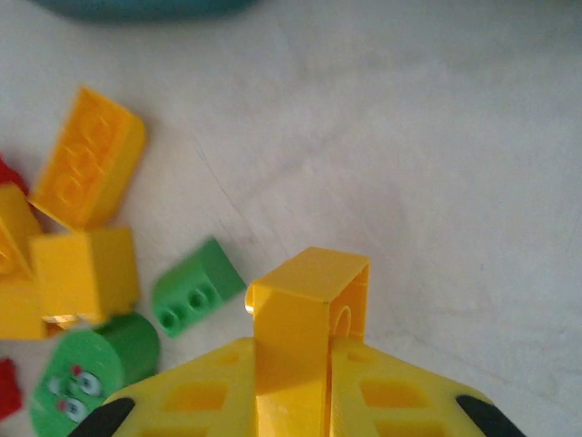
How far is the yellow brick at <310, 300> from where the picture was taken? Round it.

~8cm.

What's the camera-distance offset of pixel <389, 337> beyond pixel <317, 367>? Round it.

~8cm.

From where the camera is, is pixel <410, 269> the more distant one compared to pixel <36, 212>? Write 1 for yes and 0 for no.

0

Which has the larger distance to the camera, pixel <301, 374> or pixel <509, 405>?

Pixel <509, 405>.

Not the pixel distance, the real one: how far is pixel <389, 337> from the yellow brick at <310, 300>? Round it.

~10cm.

